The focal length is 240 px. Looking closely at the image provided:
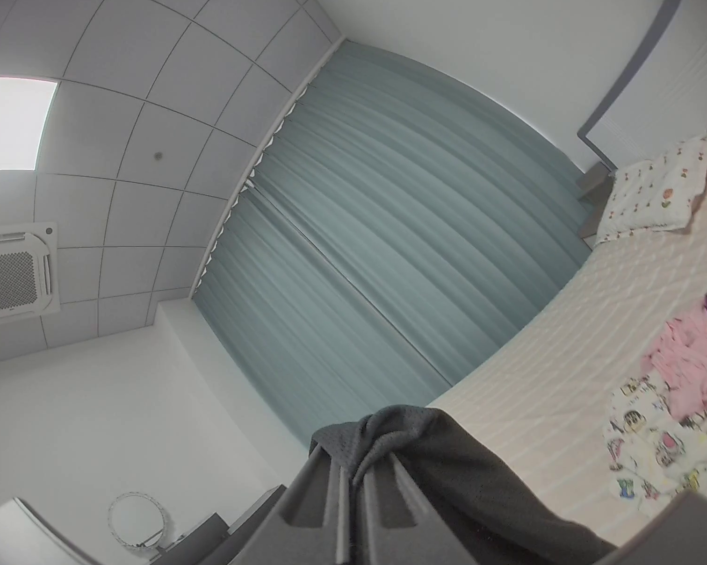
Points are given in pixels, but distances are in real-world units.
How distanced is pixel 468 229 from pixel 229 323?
248.9cm

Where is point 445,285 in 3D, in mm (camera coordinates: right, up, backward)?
(633, -12, -1620)

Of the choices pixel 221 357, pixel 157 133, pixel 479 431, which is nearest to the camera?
pixel 479 431

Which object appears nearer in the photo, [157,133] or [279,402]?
[157,133]

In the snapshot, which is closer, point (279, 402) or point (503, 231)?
point (503, 231)

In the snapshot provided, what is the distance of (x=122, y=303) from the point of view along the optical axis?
1.93 metres

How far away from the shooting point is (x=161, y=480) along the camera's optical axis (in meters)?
1.30

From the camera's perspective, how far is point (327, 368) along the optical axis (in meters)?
2.03

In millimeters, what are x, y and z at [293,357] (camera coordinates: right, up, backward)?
(-566, -697, -2167)

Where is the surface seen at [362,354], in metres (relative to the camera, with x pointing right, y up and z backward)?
(0.076, -0.574, -1.886)

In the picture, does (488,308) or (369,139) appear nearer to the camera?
(488,308)

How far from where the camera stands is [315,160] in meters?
1.96

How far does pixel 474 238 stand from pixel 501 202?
308 millimetres

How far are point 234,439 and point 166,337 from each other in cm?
142.3

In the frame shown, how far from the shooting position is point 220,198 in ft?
7.29

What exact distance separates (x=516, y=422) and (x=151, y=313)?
345.4 cm

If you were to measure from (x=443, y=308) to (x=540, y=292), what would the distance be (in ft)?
2.20

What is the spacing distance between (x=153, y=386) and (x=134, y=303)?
0.93m

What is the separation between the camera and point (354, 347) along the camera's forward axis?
1911mm

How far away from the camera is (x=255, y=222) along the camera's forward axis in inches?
89.09

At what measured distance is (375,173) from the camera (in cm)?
176.6

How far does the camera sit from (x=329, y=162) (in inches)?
75.26

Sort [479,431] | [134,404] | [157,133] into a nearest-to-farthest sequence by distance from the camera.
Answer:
[479,431] → [157,133] → [134,404]
